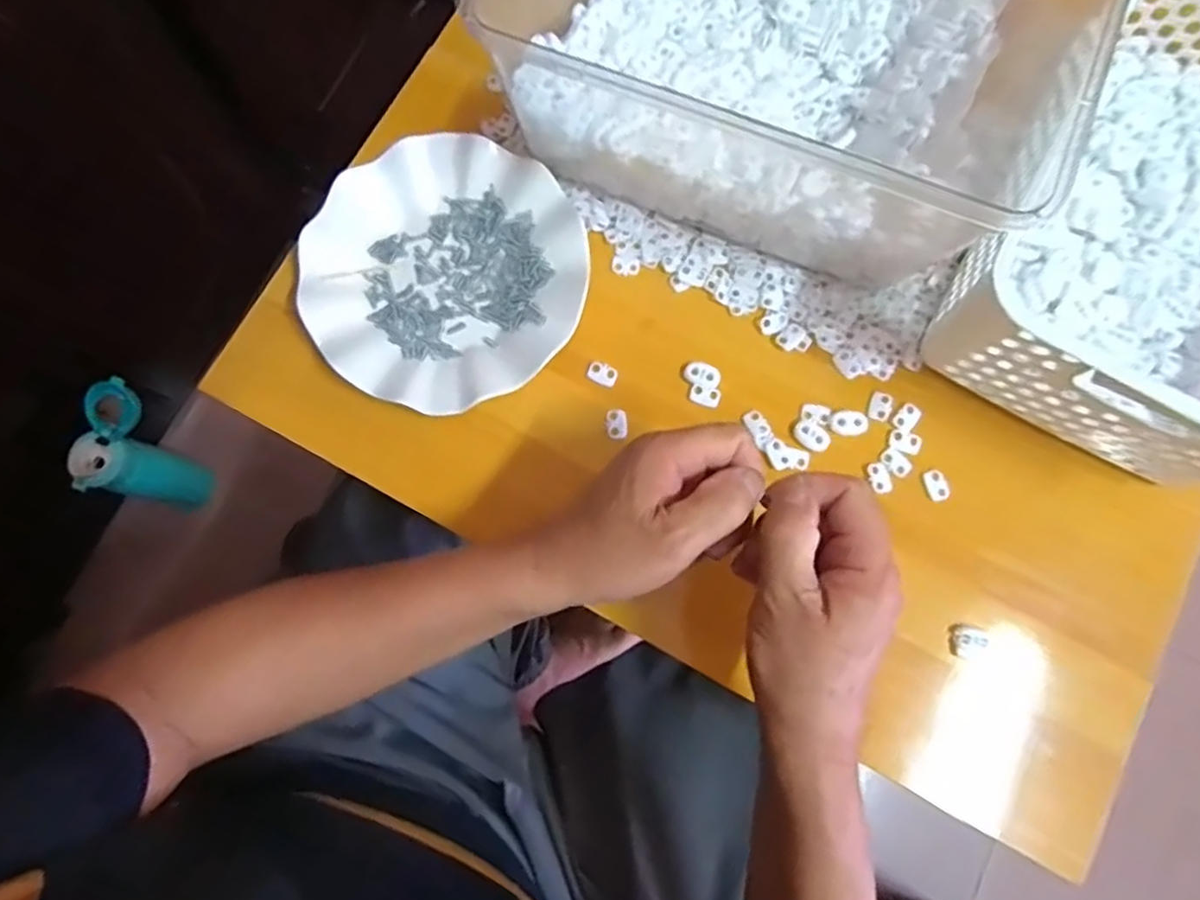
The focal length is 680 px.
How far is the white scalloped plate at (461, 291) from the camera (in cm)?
44.5
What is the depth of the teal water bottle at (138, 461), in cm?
81.0
